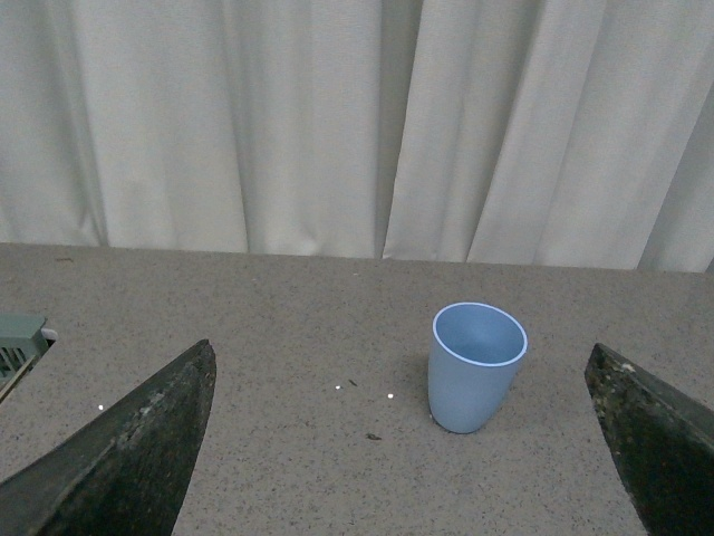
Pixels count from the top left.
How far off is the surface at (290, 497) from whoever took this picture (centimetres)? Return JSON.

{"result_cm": 35.1}

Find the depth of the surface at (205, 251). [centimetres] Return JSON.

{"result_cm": 64.8}

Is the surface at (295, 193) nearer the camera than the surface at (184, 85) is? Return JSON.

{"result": false}

